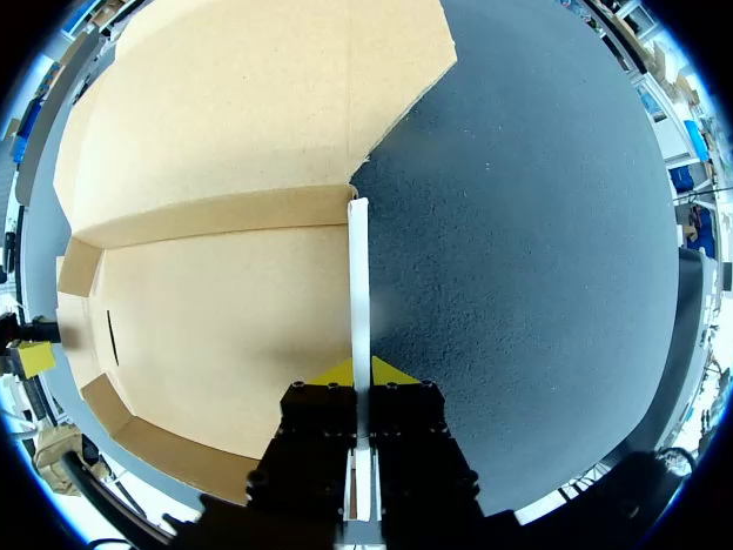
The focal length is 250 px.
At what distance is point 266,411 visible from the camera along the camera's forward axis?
0.10 meters

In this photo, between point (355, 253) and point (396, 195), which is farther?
point (396, 195)

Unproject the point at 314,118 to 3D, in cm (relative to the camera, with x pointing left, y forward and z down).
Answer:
(2.6, 10.5, -7.9)

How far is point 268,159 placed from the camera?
105mm

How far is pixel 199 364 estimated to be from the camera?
103 millimetres

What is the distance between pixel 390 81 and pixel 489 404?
192 mm

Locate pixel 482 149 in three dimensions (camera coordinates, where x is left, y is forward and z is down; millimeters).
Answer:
(-62, 110, -67)

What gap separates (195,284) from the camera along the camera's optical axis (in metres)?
0.10

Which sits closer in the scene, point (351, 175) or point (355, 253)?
point (355, 253)

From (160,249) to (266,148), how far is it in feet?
0.27

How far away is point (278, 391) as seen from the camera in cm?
10.5

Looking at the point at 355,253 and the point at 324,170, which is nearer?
the point at 355,253

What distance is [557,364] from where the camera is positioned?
0.379 ft

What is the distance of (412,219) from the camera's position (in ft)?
0.36

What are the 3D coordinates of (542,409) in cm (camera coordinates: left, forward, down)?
(-11.8, 11.7, 9.1)

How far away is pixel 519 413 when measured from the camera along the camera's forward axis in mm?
117

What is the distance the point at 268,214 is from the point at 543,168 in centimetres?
15.6

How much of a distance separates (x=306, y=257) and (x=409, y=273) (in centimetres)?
4.7

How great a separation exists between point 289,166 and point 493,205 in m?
0.10

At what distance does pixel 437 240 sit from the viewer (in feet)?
0.36

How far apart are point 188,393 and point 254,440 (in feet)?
0.15
